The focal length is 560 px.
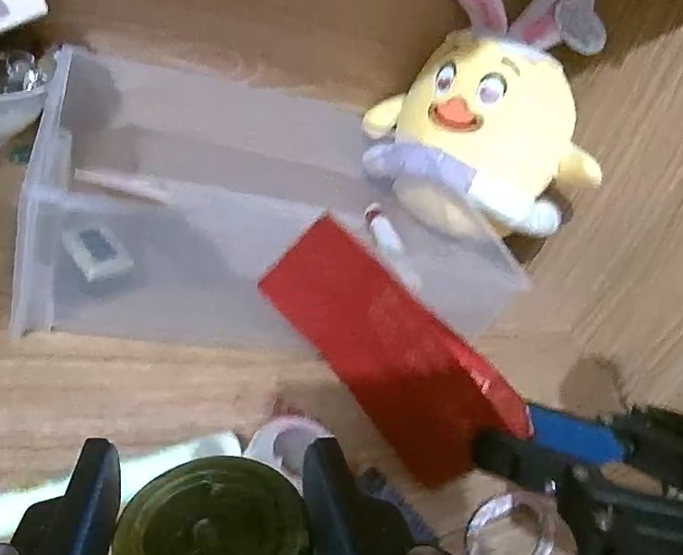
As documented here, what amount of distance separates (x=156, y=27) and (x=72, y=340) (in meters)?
0.266

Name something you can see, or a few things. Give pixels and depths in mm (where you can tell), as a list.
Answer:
- flat card (124,182)
- small dark-faced block (98,254): 199 mm

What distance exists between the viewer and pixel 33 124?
311mm

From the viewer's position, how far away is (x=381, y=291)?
21.9 cm

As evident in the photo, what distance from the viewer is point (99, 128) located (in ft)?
1.045

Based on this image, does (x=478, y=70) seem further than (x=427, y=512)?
Yes

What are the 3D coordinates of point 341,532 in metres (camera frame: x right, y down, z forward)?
(0.002, 0.042, 0.086)

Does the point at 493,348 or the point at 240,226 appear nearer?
the point at 240,226

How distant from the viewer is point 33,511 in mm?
80

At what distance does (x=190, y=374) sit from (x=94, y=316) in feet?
0.169

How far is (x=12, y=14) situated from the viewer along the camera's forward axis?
253 mm

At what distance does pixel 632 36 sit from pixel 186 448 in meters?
0.479

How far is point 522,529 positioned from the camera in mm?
263

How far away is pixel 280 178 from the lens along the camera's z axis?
391 millimetres

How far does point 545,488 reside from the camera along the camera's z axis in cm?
18.8

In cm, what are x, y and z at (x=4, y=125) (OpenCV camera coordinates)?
(-19.4, -9.5, 27.6)

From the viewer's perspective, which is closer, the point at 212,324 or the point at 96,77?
the point at 212,324

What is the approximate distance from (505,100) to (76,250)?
33.4 cm
